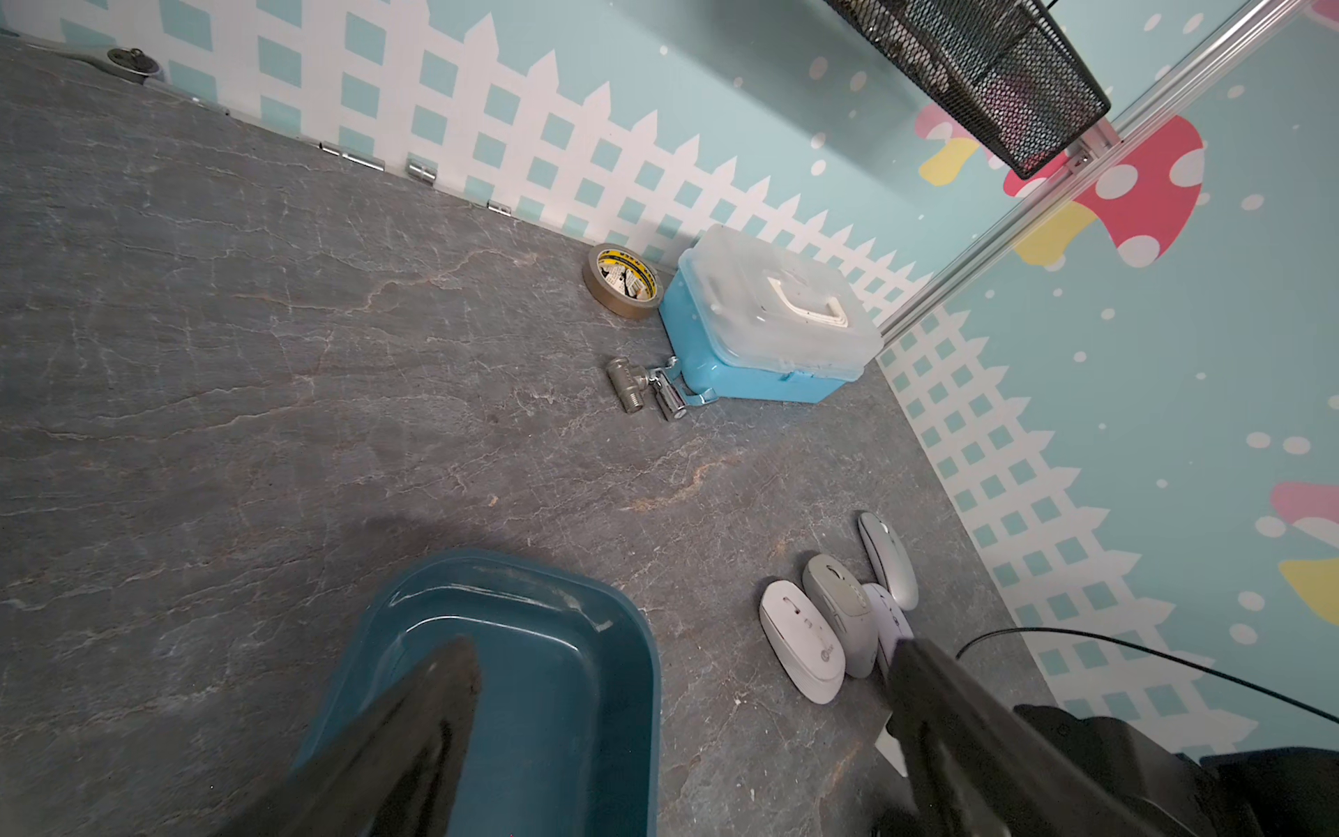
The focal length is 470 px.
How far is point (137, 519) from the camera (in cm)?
24.8
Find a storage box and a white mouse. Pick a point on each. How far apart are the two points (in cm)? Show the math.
Storage box: pixel (774, 335), depth ≈ 49.8 cm
White mouse: pixel (895, 573), depth ≈ 53.7 cm
Offset in the image plane ≈ 28.9 cm
Depth offset = 53.7 − 49.8 = 3.9 cm
Total distance = √(offset in the image plane² + depth offset²) = √(28.9² + 3.9²) = 29.2 cm
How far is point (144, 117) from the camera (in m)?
0.369
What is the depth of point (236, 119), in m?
0.413
